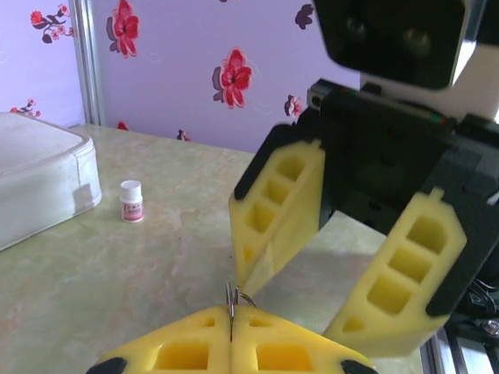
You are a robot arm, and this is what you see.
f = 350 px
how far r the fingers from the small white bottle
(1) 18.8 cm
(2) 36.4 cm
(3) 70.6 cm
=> 2
